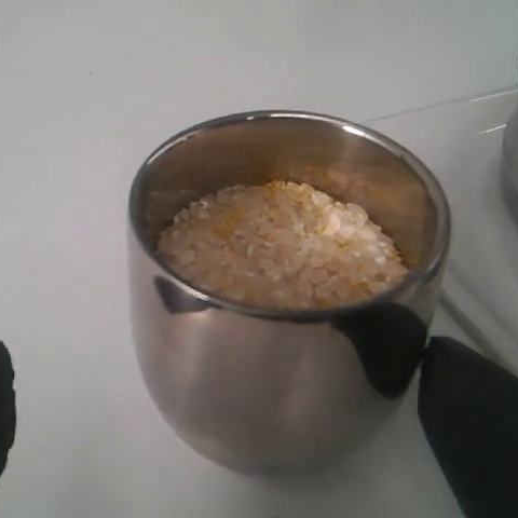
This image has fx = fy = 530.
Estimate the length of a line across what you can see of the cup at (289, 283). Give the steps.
True size: about 9.0 cm
Edges: (289, 110), (289, 475)
Size in the image = 475 - 110 = 365 px
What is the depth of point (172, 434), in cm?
15.4
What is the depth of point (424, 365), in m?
0.118
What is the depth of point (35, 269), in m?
0.204
